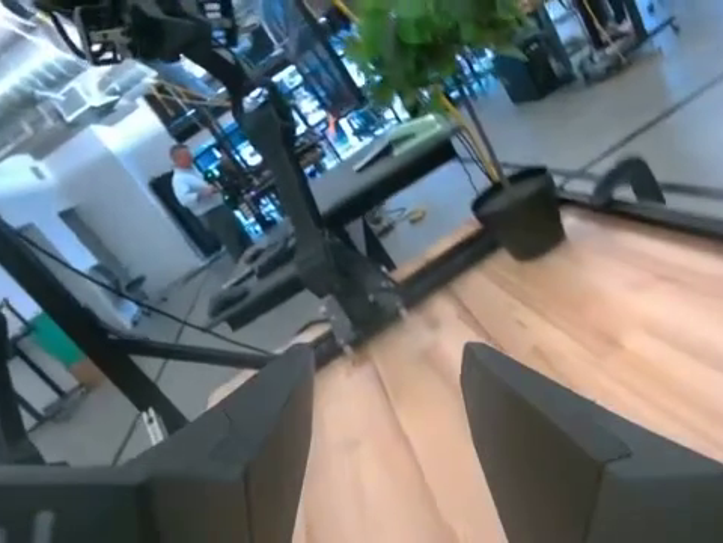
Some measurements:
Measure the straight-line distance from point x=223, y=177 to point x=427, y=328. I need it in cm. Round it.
Just about 456 centimeters.
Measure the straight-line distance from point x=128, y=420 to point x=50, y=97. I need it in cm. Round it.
Just about 326 centimeters.
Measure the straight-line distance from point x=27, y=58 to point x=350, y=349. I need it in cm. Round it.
Just about 511 centimeters.
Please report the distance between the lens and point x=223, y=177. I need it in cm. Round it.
That's 490 centimeters.
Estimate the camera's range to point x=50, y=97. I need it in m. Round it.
The depth is 4.60 meters.
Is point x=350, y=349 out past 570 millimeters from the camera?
yes
